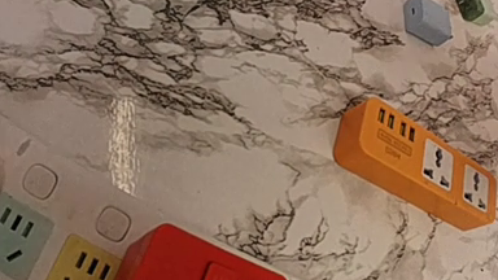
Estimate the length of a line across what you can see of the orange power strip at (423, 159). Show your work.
True span ≈ 5.6 cm
Edges: (402, 198), (436, 136)
Span in pixels = √((436 - 402)² + (198 - 136)²) = 71 px
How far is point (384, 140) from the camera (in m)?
0.30
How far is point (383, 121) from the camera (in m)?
0.31
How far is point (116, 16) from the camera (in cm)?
28.0
